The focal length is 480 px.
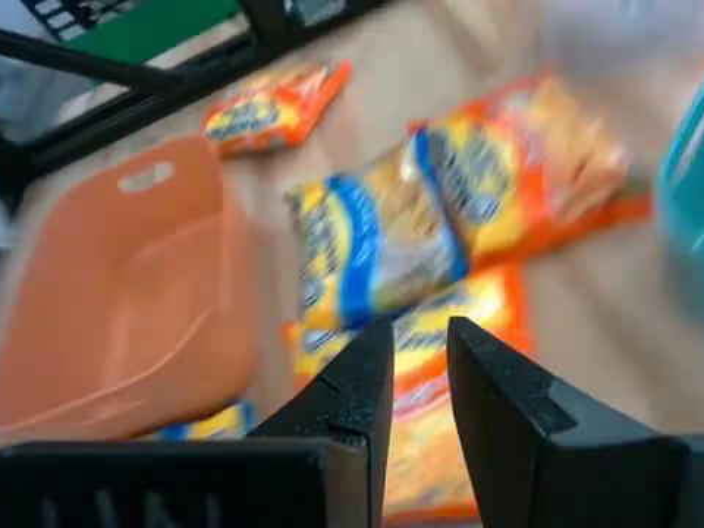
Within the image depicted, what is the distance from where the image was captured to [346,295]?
0.286 meters

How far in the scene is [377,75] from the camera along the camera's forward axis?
457mm

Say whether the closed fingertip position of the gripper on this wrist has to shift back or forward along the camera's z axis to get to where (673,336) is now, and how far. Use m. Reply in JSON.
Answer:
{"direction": "forward", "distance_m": 0.115}

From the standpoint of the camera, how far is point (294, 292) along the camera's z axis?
0.337 metres

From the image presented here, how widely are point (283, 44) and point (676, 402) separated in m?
0.514

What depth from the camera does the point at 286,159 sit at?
0.436 metres

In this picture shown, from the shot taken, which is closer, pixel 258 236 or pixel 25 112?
pixel 258 236

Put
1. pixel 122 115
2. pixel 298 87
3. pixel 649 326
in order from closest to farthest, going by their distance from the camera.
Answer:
pixel 649 326 < pixel 298 87 < pixel 122 115

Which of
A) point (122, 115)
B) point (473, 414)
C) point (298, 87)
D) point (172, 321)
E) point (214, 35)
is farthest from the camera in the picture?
point (214, 35)

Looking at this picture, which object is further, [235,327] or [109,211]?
[109,211]

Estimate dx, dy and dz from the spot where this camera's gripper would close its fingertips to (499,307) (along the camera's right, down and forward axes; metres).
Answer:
(0.057, 0.005, 0.131)

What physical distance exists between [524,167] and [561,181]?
0.024 meters

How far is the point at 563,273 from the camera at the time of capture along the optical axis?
0.871ft

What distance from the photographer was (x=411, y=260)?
0.281 meters

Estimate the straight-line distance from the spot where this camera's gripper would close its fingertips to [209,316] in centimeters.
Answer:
17.4

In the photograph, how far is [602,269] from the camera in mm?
258

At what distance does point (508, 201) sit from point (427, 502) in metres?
0.166

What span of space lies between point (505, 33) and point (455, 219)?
238 mm

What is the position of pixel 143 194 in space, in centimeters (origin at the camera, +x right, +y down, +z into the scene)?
(-16.7, -5.6, 39.2)

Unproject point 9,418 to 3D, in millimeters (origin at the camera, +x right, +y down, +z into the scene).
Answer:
(-196, 89, 285)

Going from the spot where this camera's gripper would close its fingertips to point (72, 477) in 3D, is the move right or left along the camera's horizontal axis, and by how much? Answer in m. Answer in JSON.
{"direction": "left", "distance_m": 0.038}

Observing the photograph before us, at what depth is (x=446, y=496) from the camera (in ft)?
0.663

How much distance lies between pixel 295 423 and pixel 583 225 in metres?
0.253

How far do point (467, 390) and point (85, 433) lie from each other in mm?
263

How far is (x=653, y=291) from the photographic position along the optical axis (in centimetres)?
24.0

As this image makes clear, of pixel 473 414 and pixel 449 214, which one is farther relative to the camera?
pixel 449 214

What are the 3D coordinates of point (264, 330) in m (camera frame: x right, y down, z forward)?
(-0.058, 0.045, 0.328)
